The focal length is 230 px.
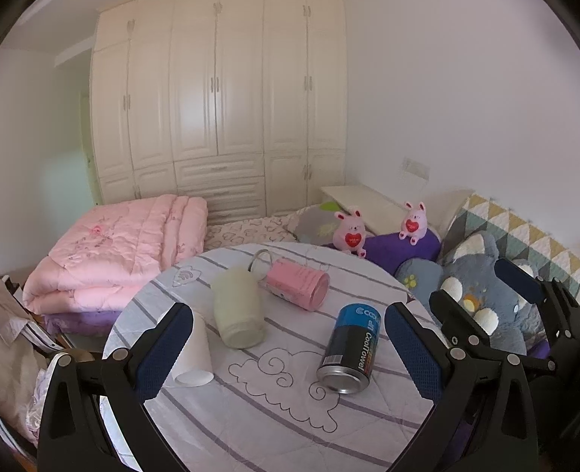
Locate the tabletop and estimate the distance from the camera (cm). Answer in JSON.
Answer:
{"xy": [277, 411], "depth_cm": 21.5}

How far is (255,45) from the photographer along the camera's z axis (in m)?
1.446

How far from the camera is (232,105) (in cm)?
166.0

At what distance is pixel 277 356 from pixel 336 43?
7.765 ft

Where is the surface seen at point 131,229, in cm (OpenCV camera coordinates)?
(-80.9, -3.6, 98.7)

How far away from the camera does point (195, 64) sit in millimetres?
1398

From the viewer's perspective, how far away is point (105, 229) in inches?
38.37

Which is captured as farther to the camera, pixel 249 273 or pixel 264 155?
pixel 264 155

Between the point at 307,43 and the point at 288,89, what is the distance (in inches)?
20.25

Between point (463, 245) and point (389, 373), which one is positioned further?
point (463, 245)

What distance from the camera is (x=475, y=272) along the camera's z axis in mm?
585

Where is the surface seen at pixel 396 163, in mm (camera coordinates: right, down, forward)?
(742, -507, 1446)

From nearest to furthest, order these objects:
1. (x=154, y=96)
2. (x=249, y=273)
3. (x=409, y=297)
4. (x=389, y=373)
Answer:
(x=389, y=373), (x=249, y=273), (x=409, y=297), (x=154, y=96)

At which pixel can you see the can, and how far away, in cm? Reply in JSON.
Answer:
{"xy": [349, 351], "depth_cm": 23.4}

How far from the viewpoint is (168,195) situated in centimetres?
146.1

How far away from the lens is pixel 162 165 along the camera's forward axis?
1700 millimetres

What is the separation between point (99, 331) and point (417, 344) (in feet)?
3.979

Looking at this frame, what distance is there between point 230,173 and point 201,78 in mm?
889

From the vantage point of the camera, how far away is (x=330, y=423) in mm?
199
